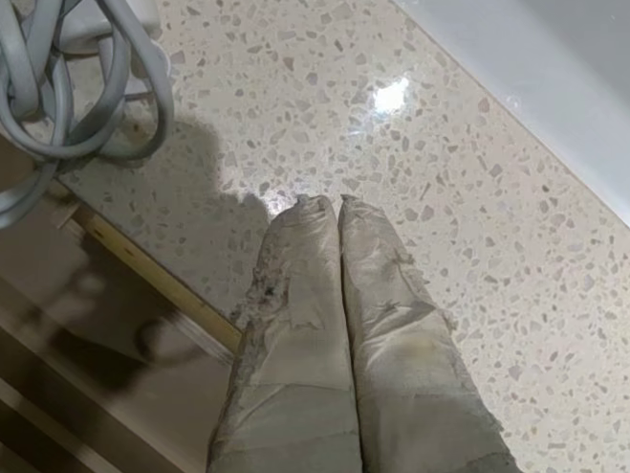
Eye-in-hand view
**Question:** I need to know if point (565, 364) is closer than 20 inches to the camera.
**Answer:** yep

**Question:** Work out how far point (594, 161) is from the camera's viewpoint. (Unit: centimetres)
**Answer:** roughly 40.6 centimetres

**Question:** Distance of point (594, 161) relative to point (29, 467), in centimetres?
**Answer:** roughly 54.5 centimetres

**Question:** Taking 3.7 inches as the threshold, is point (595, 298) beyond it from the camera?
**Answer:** yep

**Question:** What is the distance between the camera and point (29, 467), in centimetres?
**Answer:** roughly 55.7 centimetres

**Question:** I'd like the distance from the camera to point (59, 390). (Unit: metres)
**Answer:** roughly 0.715 metres

